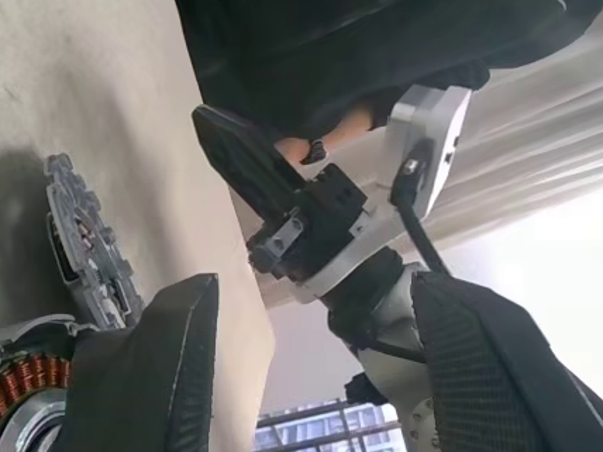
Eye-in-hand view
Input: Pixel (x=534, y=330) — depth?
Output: 7.7 cm.
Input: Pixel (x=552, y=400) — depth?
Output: 6.5 cm.
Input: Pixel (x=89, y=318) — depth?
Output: 18.5 cm.
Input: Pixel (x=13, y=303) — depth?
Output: 17.3 cm.
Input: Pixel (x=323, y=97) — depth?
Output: 87.2 cm.
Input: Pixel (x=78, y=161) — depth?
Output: 25.8 cm.
